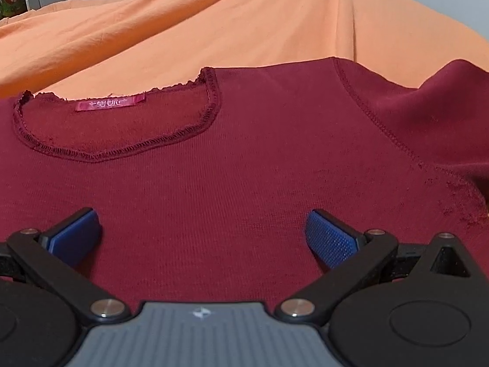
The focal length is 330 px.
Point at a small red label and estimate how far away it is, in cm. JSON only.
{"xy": [111, 101], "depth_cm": 24.7}
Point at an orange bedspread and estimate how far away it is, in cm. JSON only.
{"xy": [133, 42], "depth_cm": 38.6}
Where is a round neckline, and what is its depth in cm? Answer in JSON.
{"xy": [208, 77], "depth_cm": 26.9}
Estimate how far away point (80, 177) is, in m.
0.164
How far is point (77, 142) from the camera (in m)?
0.192
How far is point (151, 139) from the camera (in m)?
0.189
